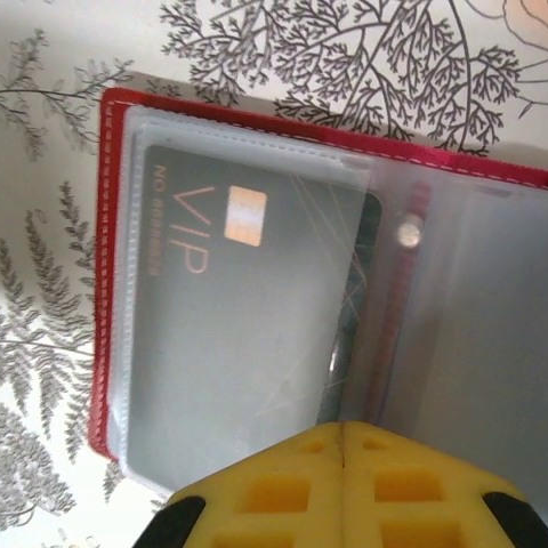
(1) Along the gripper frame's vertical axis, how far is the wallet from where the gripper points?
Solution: Up: 3.0 centimeters.
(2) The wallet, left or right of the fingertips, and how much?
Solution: Left: 0.9 centimeters.
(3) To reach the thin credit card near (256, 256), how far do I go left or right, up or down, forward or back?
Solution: Left: 1.9 centimeters, then up: 3.3 centimeters, then forward: 2.3 centimeters.
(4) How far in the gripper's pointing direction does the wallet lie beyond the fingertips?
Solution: 1.8 centimeters.
